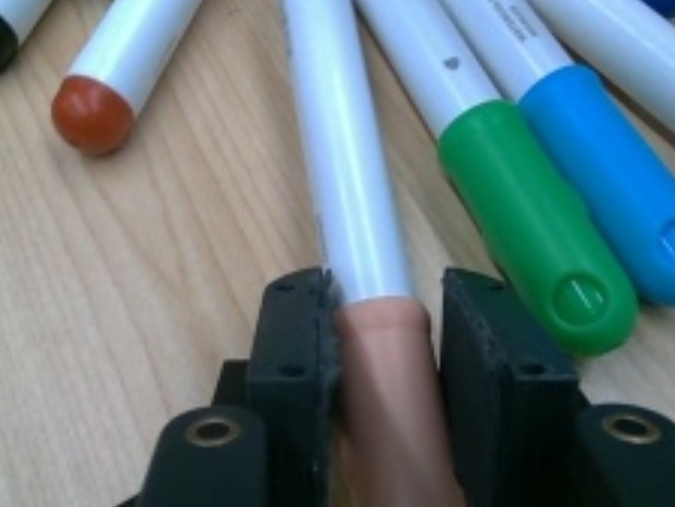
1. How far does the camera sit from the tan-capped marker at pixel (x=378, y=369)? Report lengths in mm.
The range from the camera to the tan-capped marker at pixel (x=378, y=369) is 86 mm.
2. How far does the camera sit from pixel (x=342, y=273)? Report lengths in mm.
The range from the camera to pixel (x=342, y=273) is 93 mm.
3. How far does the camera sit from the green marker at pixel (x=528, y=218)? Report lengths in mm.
The range from the camera to the green marker at pixel (x=528, y=218) is 113 mm.
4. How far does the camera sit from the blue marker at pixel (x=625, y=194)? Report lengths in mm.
The range from the camera to the blue marker at pixel (x=625, y=194) is 115 mm.
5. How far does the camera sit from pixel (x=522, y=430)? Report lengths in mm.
The range from the camera to pixel (x=522, y=430) is 70 mm.
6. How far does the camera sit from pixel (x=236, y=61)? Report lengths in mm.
The range from the camera to pixel (x=236, y=61) is 146 mm.
